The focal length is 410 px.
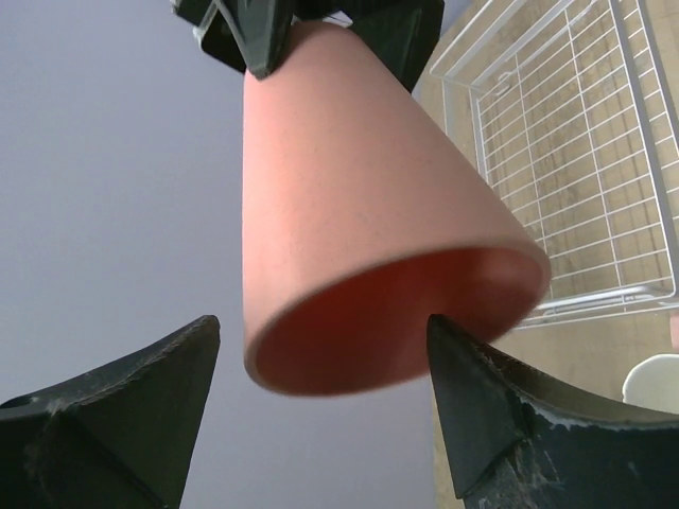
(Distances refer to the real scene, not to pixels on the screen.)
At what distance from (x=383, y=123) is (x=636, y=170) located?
1.559ft

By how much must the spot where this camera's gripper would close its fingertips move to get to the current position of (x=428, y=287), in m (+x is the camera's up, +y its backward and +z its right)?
(0.014, -0.003, 0.039)

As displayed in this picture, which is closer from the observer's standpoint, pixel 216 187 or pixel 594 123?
pixel 594 123

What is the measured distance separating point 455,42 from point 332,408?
2.388ft

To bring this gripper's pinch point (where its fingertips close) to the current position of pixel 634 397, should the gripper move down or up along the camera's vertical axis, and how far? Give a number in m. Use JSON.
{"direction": "down", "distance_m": 0.089}

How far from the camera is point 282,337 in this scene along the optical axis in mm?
131

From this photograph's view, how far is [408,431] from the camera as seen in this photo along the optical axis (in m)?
0.754

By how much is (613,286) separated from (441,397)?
0.440 meters

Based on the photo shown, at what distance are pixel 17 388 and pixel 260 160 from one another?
64.9cm

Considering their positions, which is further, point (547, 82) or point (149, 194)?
point (149, 194)

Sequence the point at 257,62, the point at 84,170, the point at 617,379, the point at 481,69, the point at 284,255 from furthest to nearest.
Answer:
the point at 481,69 → the point at 84,170 → the point at 617,379 → the point at 257,62 → the point at 284,255

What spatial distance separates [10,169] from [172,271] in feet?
0.908

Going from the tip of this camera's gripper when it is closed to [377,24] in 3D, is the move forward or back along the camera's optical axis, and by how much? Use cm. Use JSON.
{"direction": "forward", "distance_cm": 6.2}

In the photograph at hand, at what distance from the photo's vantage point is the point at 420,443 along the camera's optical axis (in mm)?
756

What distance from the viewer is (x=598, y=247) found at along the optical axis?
0.490 meters

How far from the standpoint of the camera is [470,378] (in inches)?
3.96

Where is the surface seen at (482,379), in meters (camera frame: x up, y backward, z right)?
(-0.027, -0.093, 0.031)

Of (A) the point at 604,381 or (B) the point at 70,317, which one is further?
(B) the point at 70,317

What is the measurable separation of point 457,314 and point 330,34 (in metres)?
0.111

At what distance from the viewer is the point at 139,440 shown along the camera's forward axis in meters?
0.090

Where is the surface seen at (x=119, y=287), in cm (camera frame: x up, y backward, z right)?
(-4.6, -63.6, -35.0)

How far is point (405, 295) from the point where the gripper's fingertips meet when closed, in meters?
0.034

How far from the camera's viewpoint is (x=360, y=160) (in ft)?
0.335

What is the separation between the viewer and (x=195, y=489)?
0.615 m

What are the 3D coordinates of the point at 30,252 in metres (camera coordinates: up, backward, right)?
(0.008, -0.602, -0.464)

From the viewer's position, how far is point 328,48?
14.2 centimetres

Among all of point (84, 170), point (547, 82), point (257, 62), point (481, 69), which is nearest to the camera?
point (257, 62)
